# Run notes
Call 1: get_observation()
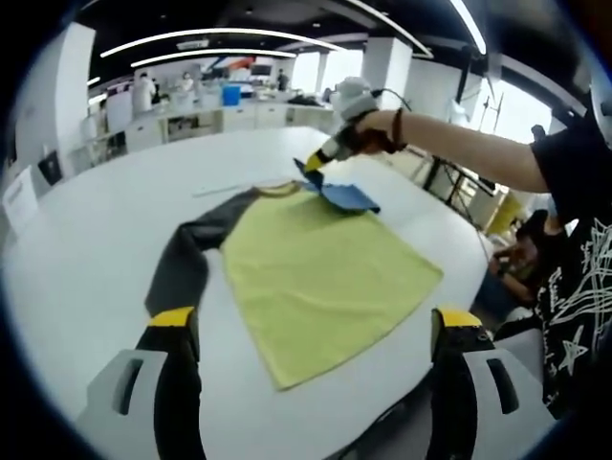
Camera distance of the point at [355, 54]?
The picture puts the point at [355, 54] at a depth of 4.04 m.
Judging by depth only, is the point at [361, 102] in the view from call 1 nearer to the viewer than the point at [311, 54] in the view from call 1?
yes
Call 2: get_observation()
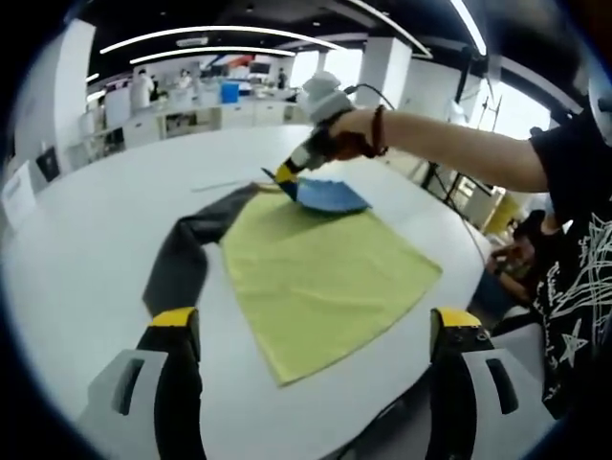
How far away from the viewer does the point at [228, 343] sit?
The depth of the point at [228, 343] is 0.20 m.
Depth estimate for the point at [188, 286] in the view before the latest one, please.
The distance from the camera to the point at [188, 286] in the view before the latest one is 0.26 m.
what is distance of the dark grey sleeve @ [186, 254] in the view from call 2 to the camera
The distance between the camera and the dark grey sleeve @ [186, 254] in the view from call 2 comes out to 0.29 m.
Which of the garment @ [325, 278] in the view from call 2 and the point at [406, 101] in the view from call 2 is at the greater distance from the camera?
Between the garment @ [325, 278] in the view from call 2 and the point at [406, 101] in the view from call 2, the one lying at greater depth is the point at [406, 101] in the view from call 2.
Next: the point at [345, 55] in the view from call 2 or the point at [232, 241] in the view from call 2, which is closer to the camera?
Out of the point at [345, 55] in the view from call 2 and the point at [232, 241] in the view from call 2, closest to the camera is the point at [232, 241] in the view from call 2.
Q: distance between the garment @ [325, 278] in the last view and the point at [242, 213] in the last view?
Between the garment @ [325, 278] in the last view and the point at [242, 213] in the last view, the distance is 0.22 m.
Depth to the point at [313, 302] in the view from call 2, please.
From the lens, the point at [313, 302] in the view from call 2 is about 0.27 m away.
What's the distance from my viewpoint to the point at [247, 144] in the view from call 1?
The camera depth at the point at [247, 144] in the view from call 1 is 0.77 m.
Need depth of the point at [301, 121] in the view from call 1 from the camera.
The distance from the camera to the point at [301, 121] in the view from call 1 is 3.32 m.
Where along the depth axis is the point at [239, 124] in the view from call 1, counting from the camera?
Along the camera's viewing axis, the point at [239, 124] in the view from call 1 is 2.00 m out.
